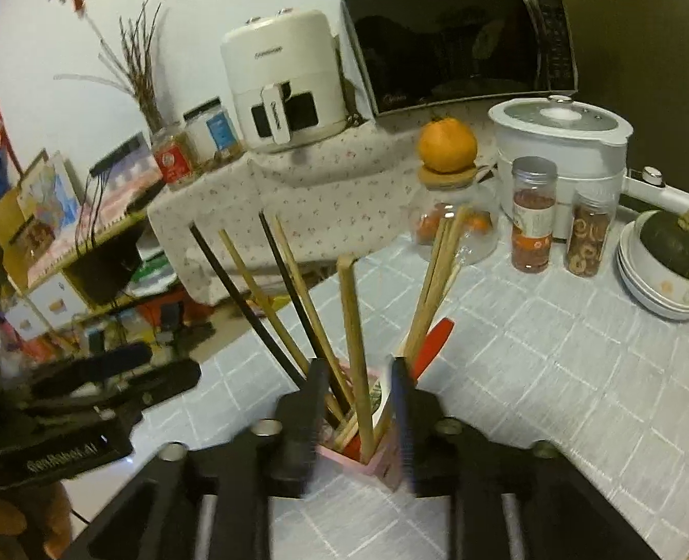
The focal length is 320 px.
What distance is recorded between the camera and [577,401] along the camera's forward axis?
9.28 inches

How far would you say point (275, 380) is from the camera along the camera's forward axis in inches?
14.68

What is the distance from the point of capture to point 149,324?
3.137ft

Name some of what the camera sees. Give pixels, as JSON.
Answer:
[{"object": "bamboo chopstick", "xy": [354, 337]}, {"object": "pink holder", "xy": [383, 468]}]

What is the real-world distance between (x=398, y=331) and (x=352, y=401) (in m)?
0.147

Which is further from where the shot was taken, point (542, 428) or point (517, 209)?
point (517, 209)

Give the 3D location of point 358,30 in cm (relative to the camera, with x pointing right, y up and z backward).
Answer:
(1.7, 42.0, -41.0)

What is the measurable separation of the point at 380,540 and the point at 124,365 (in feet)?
0.820

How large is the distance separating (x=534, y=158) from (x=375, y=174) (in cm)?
36.8

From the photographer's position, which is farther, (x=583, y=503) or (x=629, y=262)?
(x=629, y=262)

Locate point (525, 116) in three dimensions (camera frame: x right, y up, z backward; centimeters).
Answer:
(26.1, 24.2, -36.2)

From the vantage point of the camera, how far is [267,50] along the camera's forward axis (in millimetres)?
470

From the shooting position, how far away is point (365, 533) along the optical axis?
213 mm

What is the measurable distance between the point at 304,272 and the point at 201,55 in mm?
688

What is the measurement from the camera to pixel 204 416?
0.356 metres

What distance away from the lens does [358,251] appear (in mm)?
680

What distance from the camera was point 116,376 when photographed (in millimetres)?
176

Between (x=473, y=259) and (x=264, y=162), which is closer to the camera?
(x=473, y=259)
